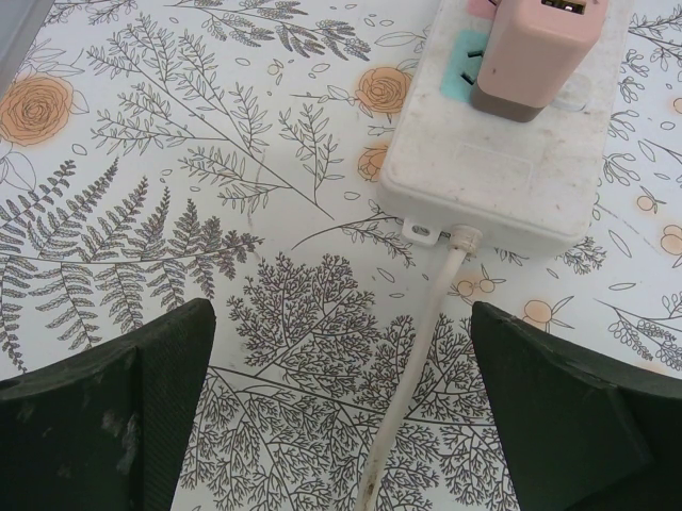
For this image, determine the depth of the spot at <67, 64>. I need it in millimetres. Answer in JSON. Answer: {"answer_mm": 216}
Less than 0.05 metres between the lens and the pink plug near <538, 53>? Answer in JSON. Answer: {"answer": false}
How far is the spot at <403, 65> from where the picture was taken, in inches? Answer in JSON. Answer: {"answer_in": 8.1}
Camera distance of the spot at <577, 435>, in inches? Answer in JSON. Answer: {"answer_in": 3.1}
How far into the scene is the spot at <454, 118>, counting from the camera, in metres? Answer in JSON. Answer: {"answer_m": 0.162}
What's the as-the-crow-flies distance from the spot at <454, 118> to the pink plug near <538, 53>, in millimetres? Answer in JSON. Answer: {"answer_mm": 40}
